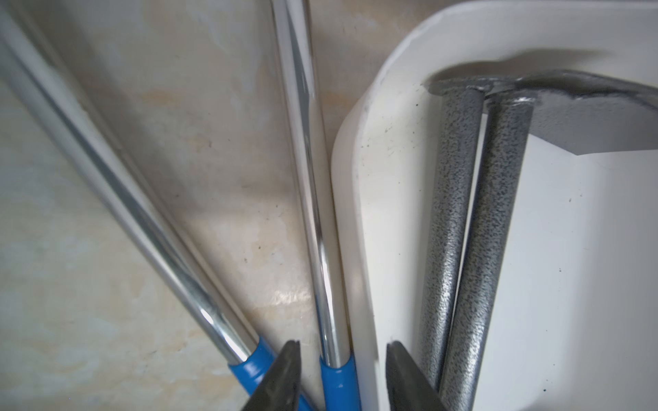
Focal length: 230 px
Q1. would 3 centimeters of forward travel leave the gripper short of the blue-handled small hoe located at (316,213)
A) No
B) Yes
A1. B

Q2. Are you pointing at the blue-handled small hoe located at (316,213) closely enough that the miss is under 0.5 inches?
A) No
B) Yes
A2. A

